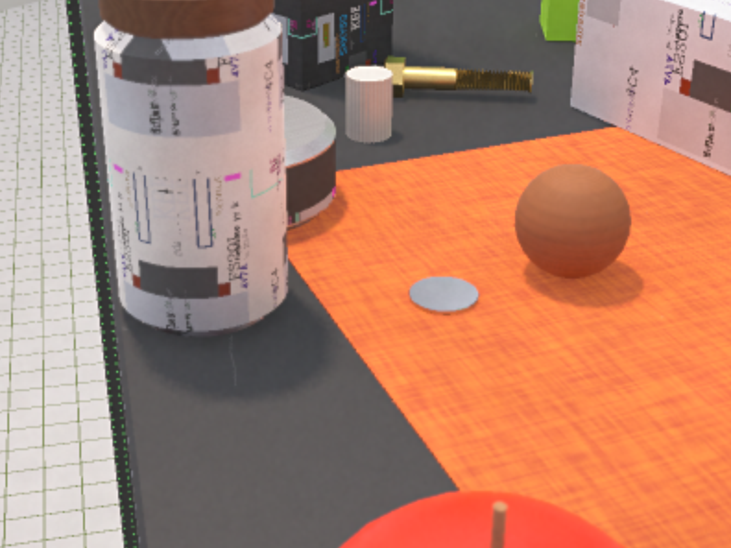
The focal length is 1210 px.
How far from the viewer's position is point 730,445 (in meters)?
0.370

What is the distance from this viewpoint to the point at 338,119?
1.986ft

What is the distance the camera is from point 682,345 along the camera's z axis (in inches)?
16.51

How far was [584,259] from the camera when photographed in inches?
17.30

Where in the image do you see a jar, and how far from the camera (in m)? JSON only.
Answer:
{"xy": [194, 139], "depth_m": 0.381}

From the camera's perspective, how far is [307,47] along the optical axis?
0.630 m

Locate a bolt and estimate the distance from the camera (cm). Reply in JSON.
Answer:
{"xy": [449, 78], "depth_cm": 62.4}

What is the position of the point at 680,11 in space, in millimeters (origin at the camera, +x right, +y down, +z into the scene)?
(140, -117, 541)

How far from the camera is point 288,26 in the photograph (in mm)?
628

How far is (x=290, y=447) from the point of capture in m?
0.368

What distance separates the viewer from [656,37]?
0.557m
